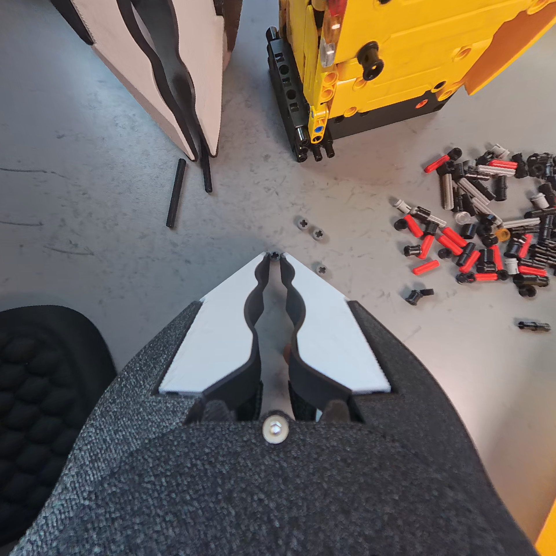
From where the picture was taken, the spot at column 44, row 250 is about 15.7 centimeters away.
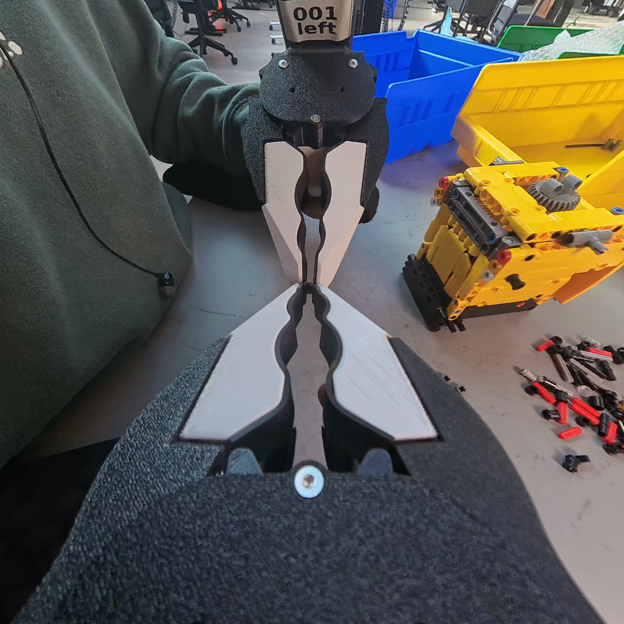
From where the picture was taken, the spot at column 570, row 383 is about 20.4 centimeters away.
